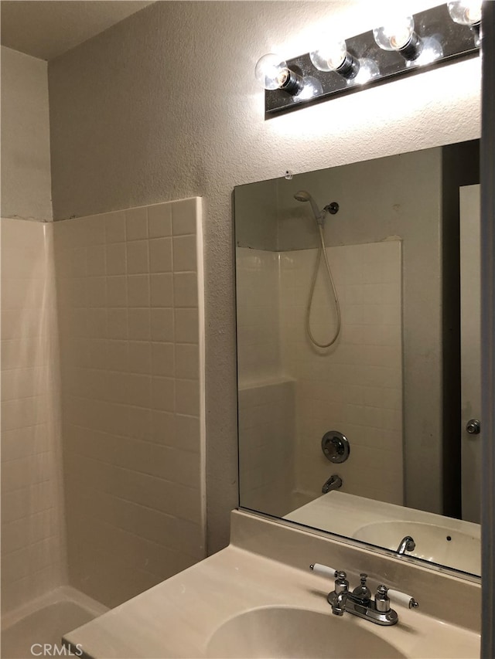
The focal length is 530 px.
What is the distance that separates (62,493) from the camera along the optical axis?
6.70 ft

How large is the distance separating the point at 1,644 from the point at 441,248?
1.83 meters

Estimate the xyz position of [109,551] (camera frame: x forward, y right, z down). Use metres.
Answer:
(1.86, -0.48, 0.78)

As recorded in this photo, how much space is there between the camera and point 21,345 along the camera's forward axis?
1.92 m

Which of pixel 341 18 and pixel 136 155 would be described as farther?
pixel 136 155

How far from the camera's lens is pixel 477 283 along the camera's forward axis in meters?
1.07

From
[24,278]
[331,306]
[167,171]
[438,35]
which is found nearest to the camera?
[438,35]

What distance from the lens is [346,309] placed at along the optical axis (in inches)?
50.1

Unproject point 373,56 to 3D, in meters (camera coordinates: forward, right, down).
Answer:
(1.18, 0.28, -0.60)

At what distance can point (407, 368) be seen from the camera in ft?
3.88

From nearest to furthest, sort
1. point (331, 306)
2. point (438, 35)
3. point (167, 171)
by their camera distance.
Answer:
point (438, 35) → point (331, 306) → point (167, 171)

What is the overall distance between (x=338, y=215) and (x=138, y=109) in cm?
83

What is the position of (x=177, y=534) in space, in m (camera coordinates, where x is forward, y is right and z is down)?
(1.62, -0.21, 0.63)

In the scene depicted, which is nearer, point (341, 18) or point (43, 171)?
point (341, 18)

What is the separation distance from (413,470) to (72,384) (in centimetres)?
129

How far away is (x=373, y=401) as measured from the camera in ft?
4.05

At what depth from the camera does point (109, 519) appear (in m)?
1.84

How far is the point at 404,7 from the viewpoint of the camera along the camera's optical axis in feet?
3.71

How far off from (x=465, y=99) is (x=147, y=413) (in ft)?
4.03

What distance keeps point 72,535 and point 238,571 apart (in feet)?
3.14

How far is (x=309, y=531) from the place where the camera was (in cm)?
132

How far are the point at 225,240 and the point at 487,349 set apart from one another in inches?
47.8
